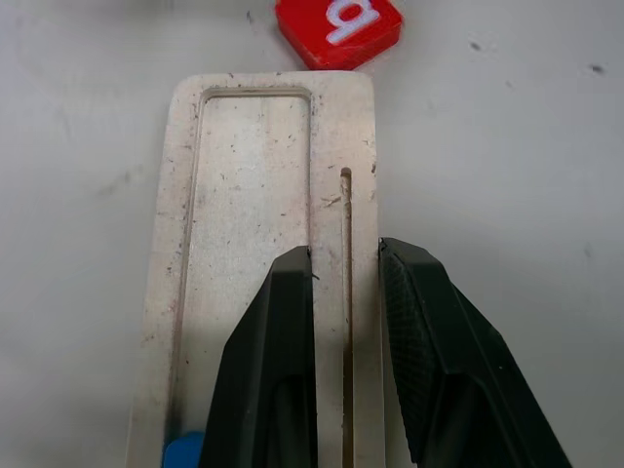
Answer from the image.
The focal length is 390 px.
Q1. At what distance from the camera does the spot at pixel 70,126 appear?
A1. Maybe 0.127 m.

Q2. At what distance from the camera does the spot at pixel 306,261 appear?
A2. Maybe 0.094 m.

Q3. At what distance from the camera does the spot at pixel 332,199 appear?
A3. Maybe 0.106 m.

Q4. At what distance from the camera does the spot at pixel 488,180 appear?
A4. Maybe 0.111 m.

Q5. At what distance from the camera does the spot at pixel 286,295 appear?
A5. Maybe 0.075 m.

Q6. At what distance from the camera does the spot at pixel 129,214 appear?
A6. Maybe 0.115 m.

